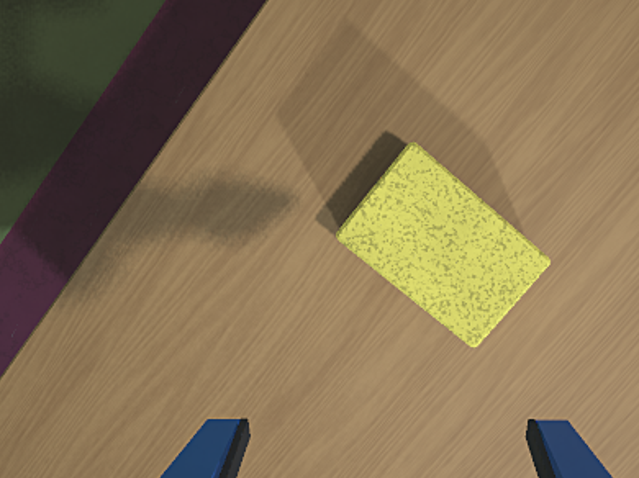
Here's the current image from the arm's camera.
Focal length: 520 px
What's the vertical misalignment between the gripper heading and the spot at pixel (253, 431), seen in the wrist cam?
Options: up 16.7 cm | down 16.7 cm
down 16.7 cm

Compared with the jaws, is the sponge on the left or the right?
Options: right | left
right

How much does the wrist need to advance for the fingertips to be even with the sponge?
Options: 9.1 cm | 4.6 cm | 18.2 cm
18.2 cm

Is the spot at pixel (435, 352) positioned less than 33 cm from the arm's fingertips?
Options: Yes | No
Yes

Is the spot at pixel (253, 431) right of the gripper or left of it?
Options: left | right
left

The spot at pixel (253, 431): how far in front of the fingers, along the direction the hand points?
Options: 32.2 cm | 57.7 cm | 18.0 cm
18.0 cm

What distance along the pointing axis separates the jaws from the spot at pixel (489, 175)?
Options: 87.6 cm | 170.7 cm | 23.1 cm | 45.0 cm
23.1 cm

